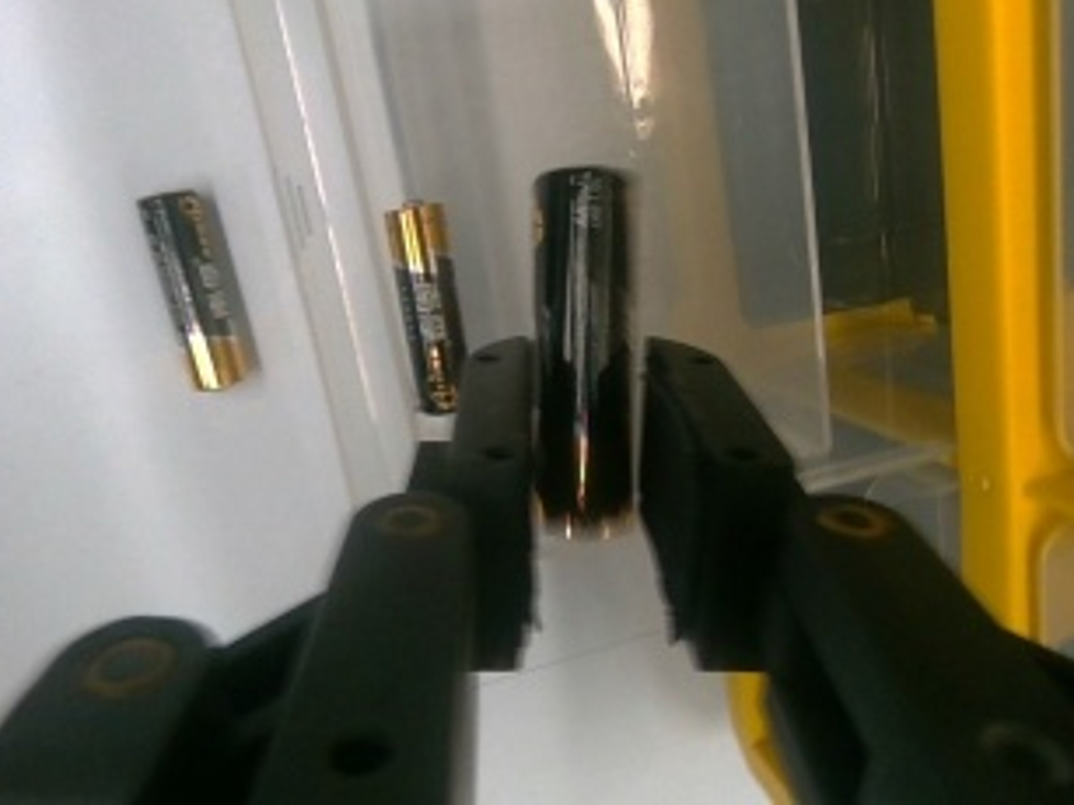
Would the right arm have the shorter reach to the smooth black-and-gold battery seen at (176, 211), if arms stood at the photo's left and right edges?
no
If this photo were flipped upside down, would the AA battery seen at (582, 481) appear below the smooth black-and-gold battery seen at (176, 211)?
no
Subtracting the camera distance of the AA battery seen at (582, 481) from that of the smooth black-and-gold battery seen at (176, 211), is the result negative or positive?
positive
With x counting up from the image's left edge, would assigning the smooth black-and-gold battery seen at (176, 211)'s x to the AA battery seen at (582, 481) by mistake give an x that is too small or too large?
too small
If a sensor reports each object's distance from the lens in meters, which reading would be higher, the smooth black-and-gold battery seen at (176, 211) or the AA battery seen at (582, 481)?
the smooth black-and-gold battery
